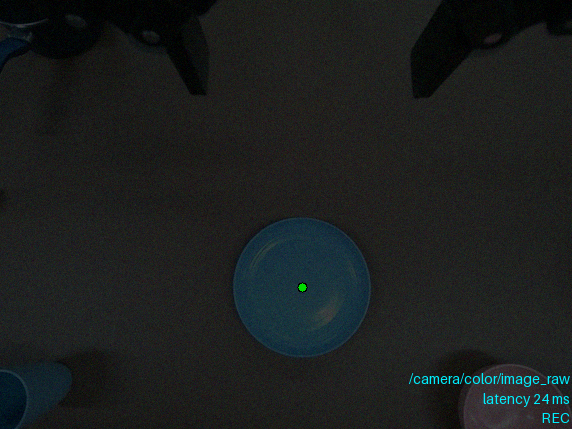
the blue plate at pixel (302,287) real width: 200 mm
